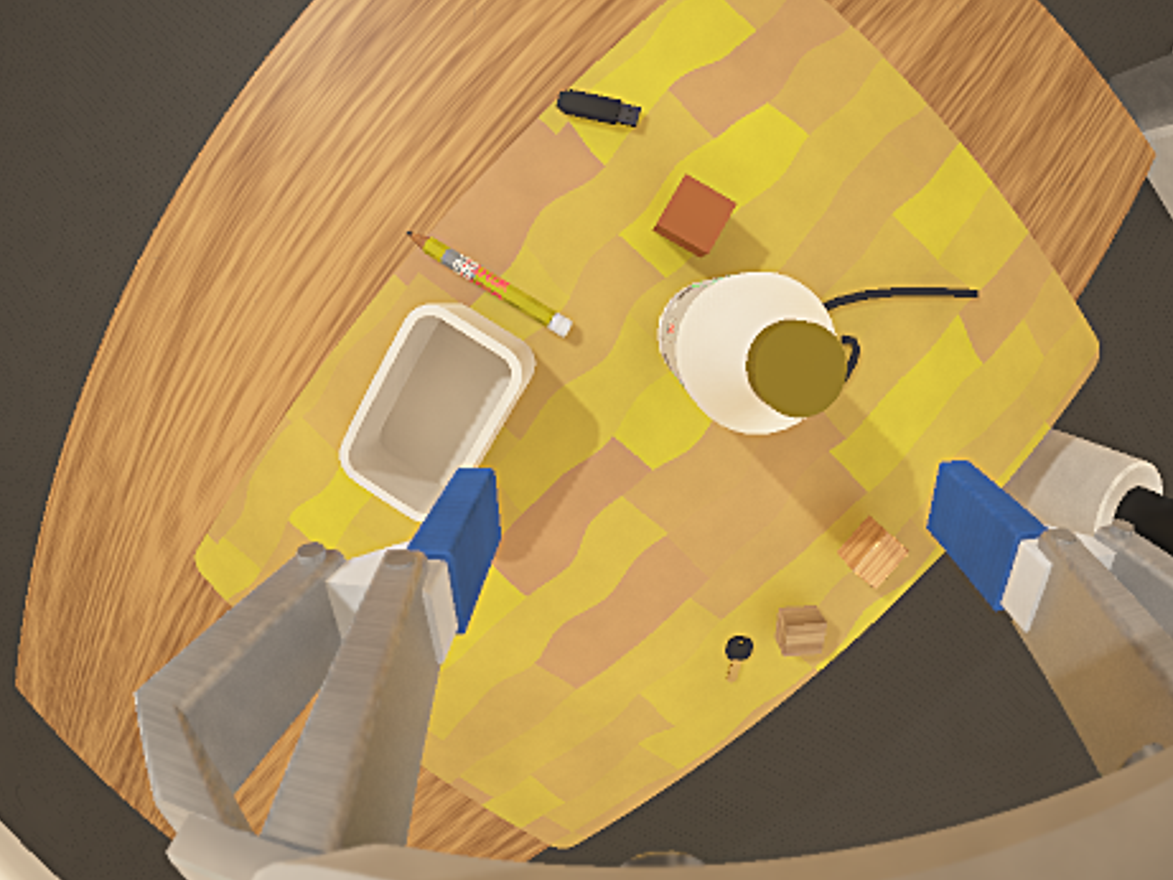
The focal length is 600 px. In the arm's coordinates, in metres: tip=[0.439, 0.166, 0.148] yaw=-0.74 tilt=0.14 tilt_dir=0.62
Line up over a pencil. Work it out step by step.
Pencil: at (492, 283)
Spot straight below the gripper: (652, 367)
Gap right in the image ≈ -0.093 m
Gap up in the image ≈ 0.050 m
Image right, in the arm's axes = (cos(yaw), sin(yaw)) = (cos(-0.74), sin(-0.74)) = (0.738, -0.674)
Image up, in the arm's axes = (-sin(yaw), cos(yaw)) = (0.674, 0.738)
Move = gap right × image right + gap up × image up = -0.093 × (0.738, -0.674) + 0.050 × (0.674, 0.738) = (-0.035, 0.100) m
Target = tip + move = (0.439, 0.166) + (-0.035, 0.100) = (0.404, 0.266) m
Length of the move = √((-0.035)² + 0.100²) = 0.106 m
Lined up to begin with (within 0.02 m)? 0.106 ≥ 0.02, so no
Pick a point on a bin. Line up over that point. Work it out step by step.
Bin: at (433, 405)
Spot straight below the gripper: (652, 367)
Gap right in the image ≈ -0.132 m
Gap up in the image ≈ -0.022 m
Image right, in the arm's axes = (cos(yaw), sin(yaw)) = (cos(-0.74), sin(-0.74)) = (0.738, -0.674)
Image up, in the arm's axes = (-sin(yaw), cos(yaw)) = (0.674, 0.738)
Move = gap right × image right + gap up × image up = -0.132 × (0.738, -0.674) + (-0.022) × (0.674, 0.738) = (-0.112, 0.073) m
Target = tip + move = (0.439, 0.166) + (-0.112, 0.073) = (0.327, 0.239) m
Length of the move = √((-0.112)² + 0.073²) = 0.134 m
Lined up to begin with (within 0.02 m)? 0.134 ≥ 0.02, so no
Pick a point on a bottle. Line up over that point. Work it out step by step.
Bottle: at (774, 362)
Spot straight below the gripper: (652, 367)
Gap right in the image ≈ 0.026 m
Gap up in the image ≈ 0.021 m
Image right, in the arm's axes = (cos(yaw), sin(yaw)) = (cos(-0.74), sin(-0.74)) = (0.738, -0.674)
Image up, in the arm's axes = (-sin(yaw), cos(yaw)) = (0.674, 0.738)
Move = gap right × image right + gap up × image up = 0.026 × (0.738, -0.674) + 0.021 × (0.674, 0.738) = (0.033, -0.002) m
Target = tip + move = (0.439, 0.166) + (0.033, -0.002) = (0.472, 0.164) m
Length of the move = √(0.033² + (-0.002)²) = 0.033 m
Lined up to begin with (within 0.02 m)? 0.033 ≥ 0.02, so no
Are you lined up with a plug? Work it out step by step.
Plug: at (599, 108)
Spot straight below the gripper: (652, 367)
Gap right in the image ≈ -0.031 m
Gap up in the image ≈ 0.151 m
Image right, in the arm's axes = (cos(yaw), sin(yaw)) = (cos(-0.74), sin(-0.74)) = (0.738, -0.674)
Image up, in the arm's axes = (-sin(yaw), cos(yaw)) = (0.674, 0.738)
Move = gap right × image right + gap up × image up = -0.031 × (0.738, -0.674) + 0.151 × (0.674, 0.738) = (0.079, 0.132) m
Target = tip + move = (0.439, 0.166) + (0.079, 0.132) = (0.518, 0.298) m
Length of the move = √(0.079² + 0.132²) = 0.154 m
Lined up (within 0.02 m)? 0.154 ≥ 0.02, so no
